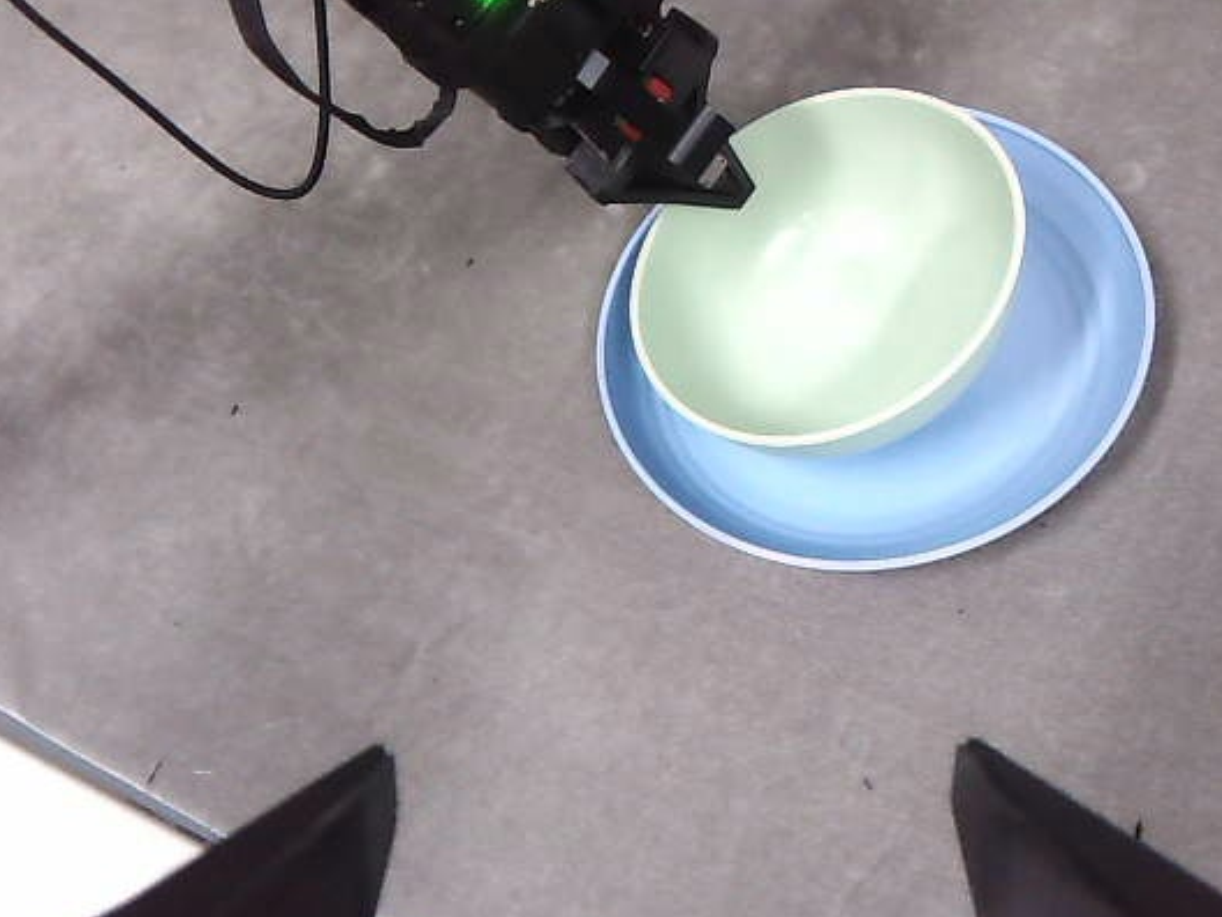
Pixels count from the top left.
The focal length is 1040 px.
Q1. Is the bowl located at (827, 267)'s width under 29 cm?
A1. yes

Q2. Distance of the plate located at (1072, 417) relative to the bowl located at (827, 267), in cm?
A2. 11.1 cm

